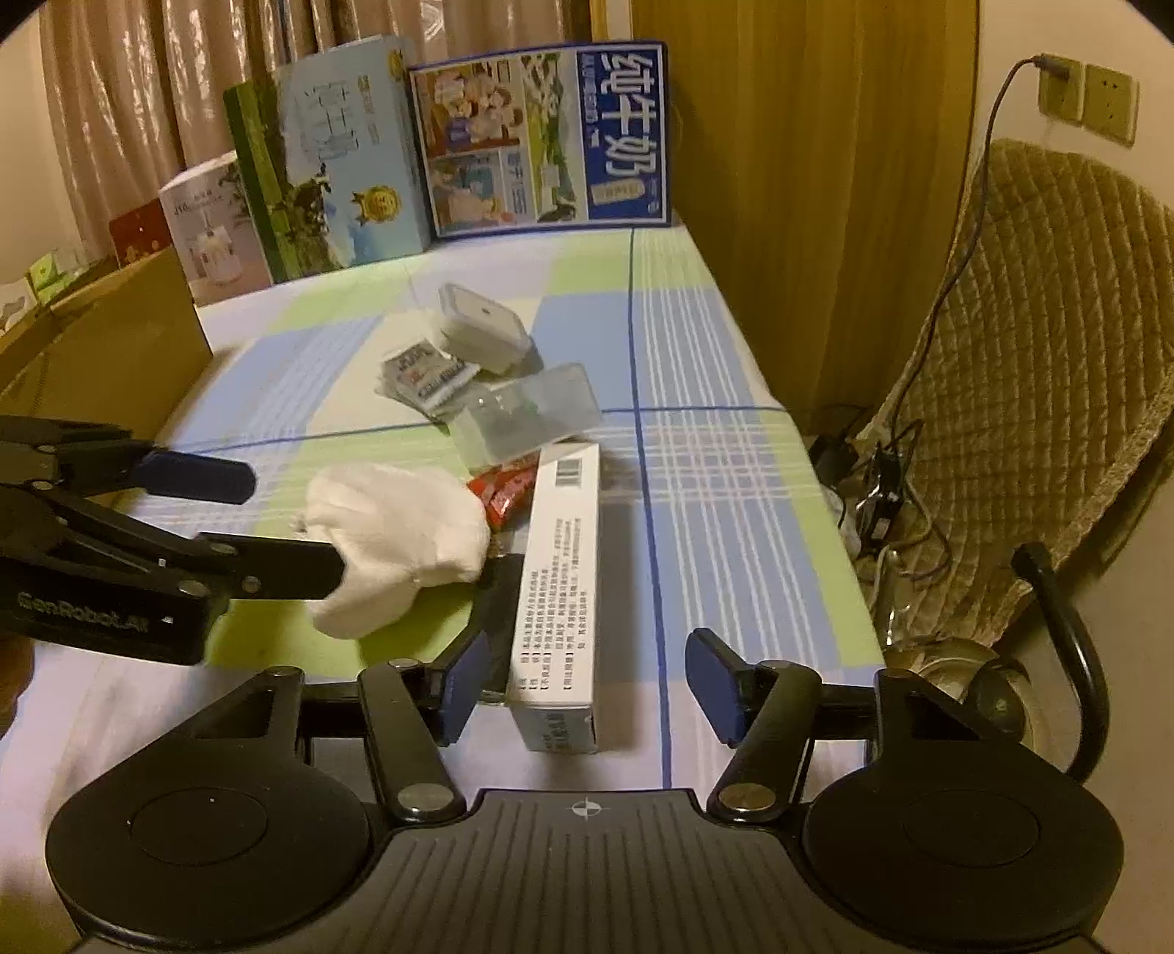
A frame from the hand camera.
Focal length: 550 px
Grasp planning: width of the cardboard box at pixel [552, 660]?
=> 2.6 centimetres
